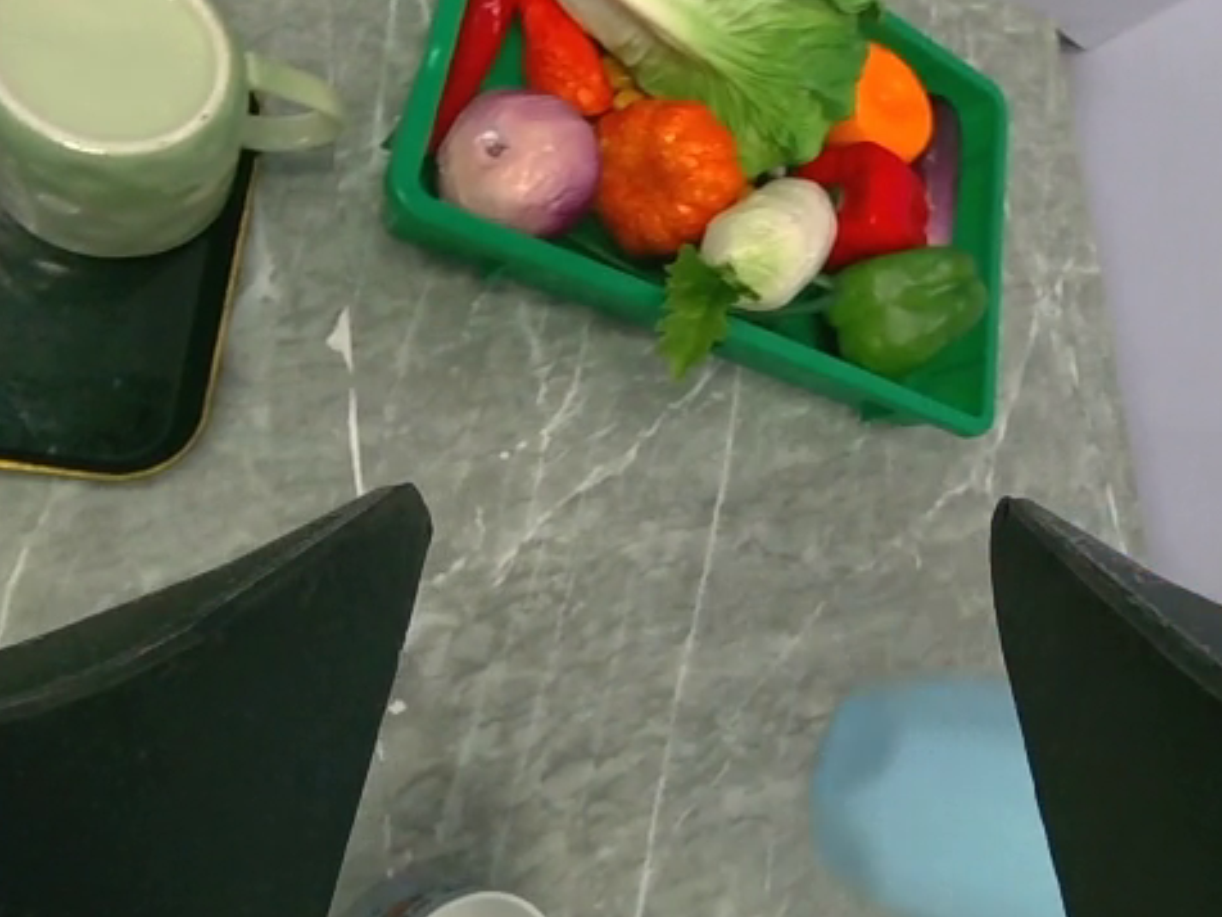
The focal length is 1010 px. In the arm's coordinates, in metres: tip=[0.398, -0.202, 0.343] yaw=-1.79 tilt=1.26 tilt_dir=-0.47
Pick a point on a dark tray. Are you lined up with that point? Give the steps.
Dark tray: pixel (70, 363)
Where the gripper would land if it went straight down: (230, 623)
Offset right in the picture ≈ -0.071 m
Offset up in the picture ≈ 0.092 m
Picture right, in the arm's axes = (cos(yaw), sin(yaw)) = (cos(-1.79), sin(-1.79)) = (-0.217, -0.976)
Picture up, in the arm's axes = (-sin(yaw), cos(yaw)) = (0.976, -0.217)
Move = offset right × picture right + offset up × picture up = -0.071 × (-0.217, -0.976) + 0.092 × (0.976, -0.217) = (0.105, 0.049) m
Goal = tip + move = (0.398, -0.202) + (0.105, 0.049) = (0.503, -0.153) m
Length of the move = √(0.105² + 0.049²) = 0.116 m
Lined up (within 0.02 m)? 0.116 ≥ 0.02, so no
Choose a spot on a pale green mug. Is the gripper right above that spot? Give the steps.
Pale green mug: pixel (106, 86)
Where the gripper would land if it went straight down: (230, 623)
Offset right in the picture ≈ -0.080 m
Offset up in the picture ≈ 0.158 m
Picture right, in the arm's axes = (cos(yaw), sin(yaw)) = (cos(-1.79), sin(-1.79)) = (-0.217, -0.976)
Picture up, in the arm's axes = (-sin(yaw), cos(yaw)) = (0.976, -0.217)
Move = offset right × picture right + offset up × picture up = -0.080 × (-0.217, -0.976) + 0.158 × (0.976, -0.217) = (0.172, 0.044) m
Goal = tip + move = (0.398, -0.202) + (0.172, 0.044) = (0.570, -0.158) m
Length of the move = √(0.172² + 0.044²) = 0.178 m
Lined up (within 0.02 m)? 0.178 ≥ 0.02, so no
